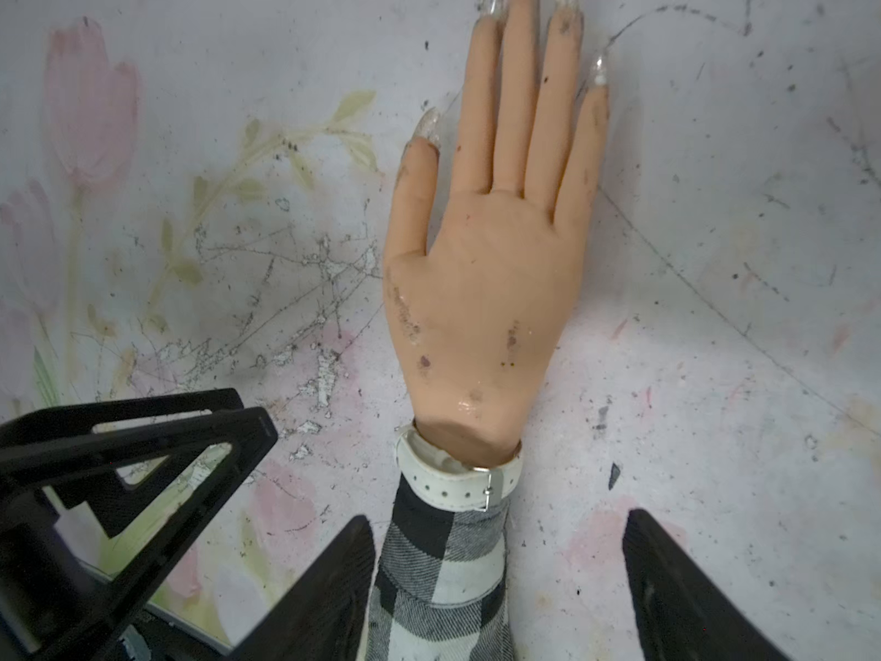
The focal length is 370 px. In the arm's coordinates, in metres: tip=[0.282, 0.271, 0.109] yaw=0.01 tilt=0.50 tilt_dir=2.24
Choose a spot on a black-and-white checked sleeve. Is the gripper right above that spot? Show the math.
Black-and-white checked sleeve: at (439, 593)
Spot straight below the gripper: (557, 421)
Error right in the picture ~ -0.038 m
Error up in the picture ~ -0.055 m
Picture right, in the arm's axes = (cos(yaw), sin(yaw)) = (cos(0.01), sin(0.01)) = (1.000, 0.010)
Picture up, in the arm's axes = (-sin(yaw), cos(yaw)) = (-0.010, 1.000)
Move = error right * picture right + error up * picture up = -0.038 * (1.000, 0.010) + (-0.055) * (-0.010, 1.000) = (-0.037, -0.055) m
Target = tip + move = (0.282, 0.271) + (-0.037, -0.055) = (0.245, 0.216) m
Length of the move = sqrt((-0.037)**2 + (-0.055)**2) = 0.066 m
Lined up (within 0.02 m)? 0.066 >= 0.02, so no
